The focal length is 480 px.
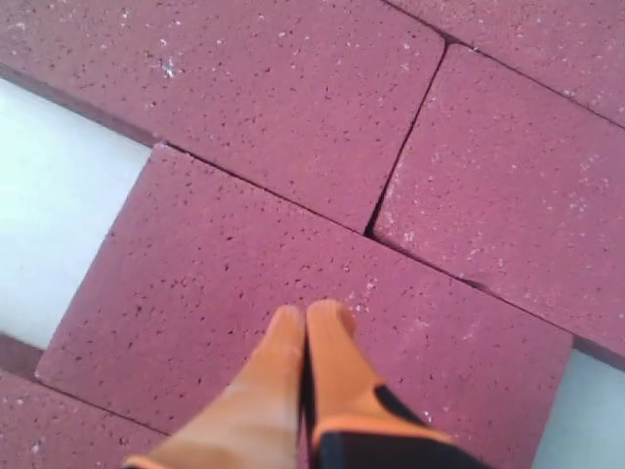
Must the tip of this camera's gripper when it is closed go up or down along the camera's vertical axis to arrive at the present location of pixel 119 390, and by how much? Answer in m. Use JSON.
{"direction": "down", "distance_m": 0.046}

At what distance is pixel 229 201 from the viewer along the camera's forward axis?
0.23 meters

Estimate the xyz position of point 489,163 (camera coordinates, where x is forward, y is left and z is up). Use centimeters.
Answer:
(25.5, -9.4, 2.7)

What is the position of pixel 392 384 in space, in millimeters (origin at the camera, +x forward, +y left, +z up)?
(235, -39, -82)

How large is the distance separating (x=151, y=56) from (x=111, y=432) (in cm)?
17.3

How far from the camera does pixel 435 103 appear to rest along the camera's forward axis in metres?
0.25

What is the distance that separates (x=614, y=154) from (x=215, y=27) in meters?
0.22

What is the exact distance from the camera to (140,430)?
0.697 ft

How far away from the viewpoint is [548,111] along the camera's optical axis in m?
0.26

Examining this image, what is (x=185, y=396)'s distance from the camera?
219mm

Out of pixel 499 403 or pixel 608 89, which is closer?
pixel 499 403

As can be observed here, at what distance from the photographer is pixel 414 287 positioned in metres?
0.24

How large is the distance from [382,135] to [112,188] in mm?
150

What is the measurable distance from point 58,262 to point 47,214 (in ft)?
0.09

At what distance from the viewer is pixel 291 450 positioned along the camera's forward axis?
0.204 ft

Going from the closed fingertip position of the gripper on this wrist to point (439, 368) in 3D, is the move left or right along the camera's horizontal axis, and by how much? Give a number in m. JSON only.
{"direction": "right", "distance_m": 0.064}

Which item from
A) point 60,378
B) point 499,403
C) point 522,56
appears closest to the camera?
point 60,378

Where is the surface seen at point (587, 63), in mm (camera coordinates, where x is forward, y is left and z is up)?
(269, -153, 84)

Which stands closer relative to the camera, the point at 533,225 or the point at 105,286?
the point at 105,286

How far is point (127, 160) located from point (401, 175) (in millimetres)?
151

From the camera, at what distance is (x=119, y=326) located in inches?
8.59

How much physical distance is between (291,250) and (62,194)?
13.3 centimetres

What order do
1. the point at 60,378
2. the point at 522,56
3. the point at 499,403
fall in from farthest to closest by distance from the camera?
the point at 522,56 > the point at 499,403 > the point at 60,378

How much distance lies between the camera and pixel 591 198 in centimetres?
26.2

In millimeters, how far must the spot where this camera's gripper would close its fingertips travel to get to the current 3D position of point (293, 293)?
112

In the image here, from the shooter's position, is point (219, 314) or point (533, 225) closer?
point (219, 314)

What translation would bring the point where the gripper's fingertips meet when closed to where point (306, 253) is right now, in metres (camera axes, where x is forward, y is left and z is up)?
(0.115, 0.002, 0.013)
